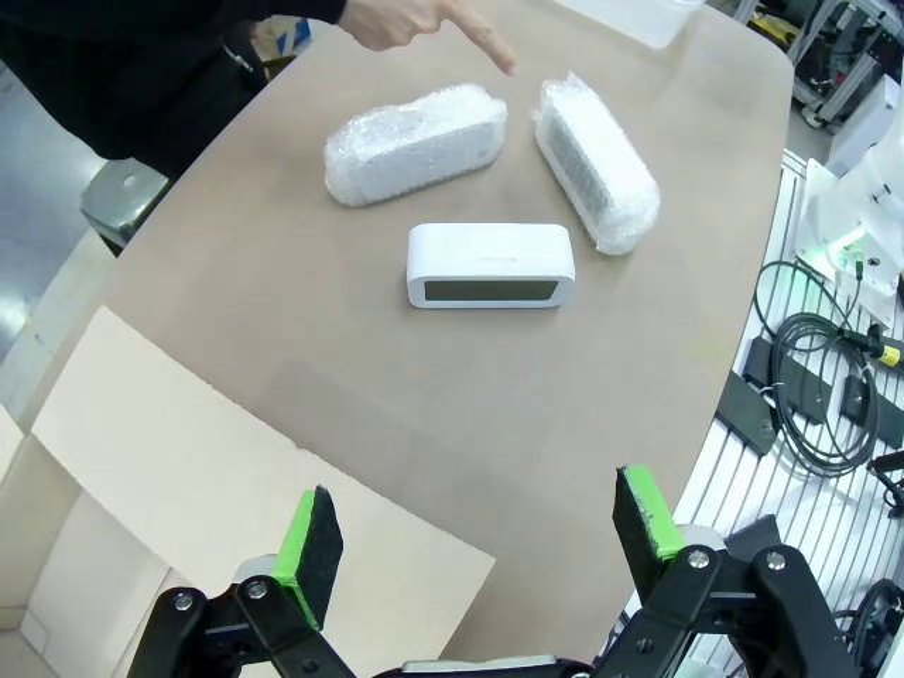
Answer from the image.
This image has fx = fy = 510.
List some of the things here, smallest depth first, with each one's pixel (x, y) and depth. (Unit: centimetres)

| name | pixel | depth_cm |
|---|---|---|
| white digital clock | [449, 264] | 39.0 |
| bubble wrapped package | [616, 198] | 40.6 |
| bubble wrapped package | [389, 151] | 42.0 |

